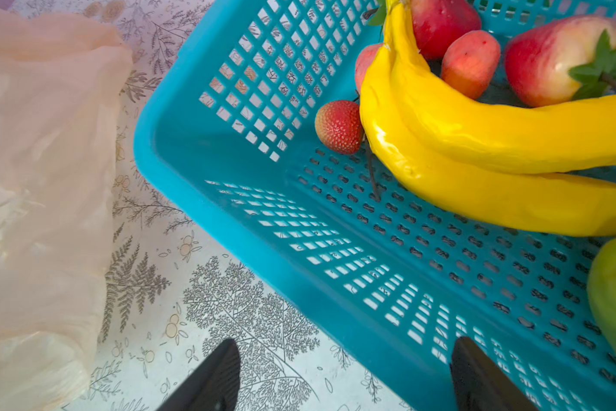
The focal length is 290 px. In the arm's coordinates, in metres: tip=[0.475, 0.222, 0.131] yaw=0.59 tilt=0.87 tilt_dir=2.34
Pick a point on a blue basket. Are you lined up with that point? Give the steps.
Blue basket: at (472, 275)
Going straight down, the gripper lands at: (344, 355)
Error right in the picture: about 0.062 m
Error up in the picture: about 0.032 m
Picture right, in the arm's axes = (cos(yaw), sin(yaw)) = (cos(0.59), sin(0.59)) = (0.831, 0.556)
Picture up, in the arm's axes = (-sin(yaw), cos(yaw)) = (-0.556, 0.831)
Move = error right * picture right + error up * picture up = 0.062 * (0.831, 0.556) + 0.032 * (-0.556, 0.831) = (0.034, 0.061) m
Target = tip + move = (0.475, 0.222) + (0.034, 0.061) = (0.509, 0.283) m
Distance to move = sqrt(0.034^2 + 0.061^2) = 0.070 m
Lined up (within 0.02 m)? 0.070 >= 0.02, so no
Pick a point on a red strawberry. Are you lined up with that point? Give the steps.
Red strawberry: at (339, 131)
Going straight down, the gripper lands at: (344, 355)
Error right in the picture: about -0.016 m
Error up in the picture: about 0.124 m
Picture right, in the arm's axes = (cos(yaw), sin(yaw)) = (cos(0.59), sin(0.59)) = (0.831, 0.556)
Picture up, in the arm's axes = (-sin(yaw), cos(yaw)) = (-0.556, 0.831)
Move = error right * picture right + error up * picture up = -0.016 * (0.831, 0.556) + 0.124 * (-0.556, 0.831) = (-0.082, 0.094) m
Target = tip + move = (0.475, 0.222) + (-0.082, 0.094) = (0.393, 0.316) m
Distance to move = sqrt((-0.082)^2 + 0.094^2) = 0.125 m
Lined up (within 0.02 m)? 0.125 >= 0.02, so no
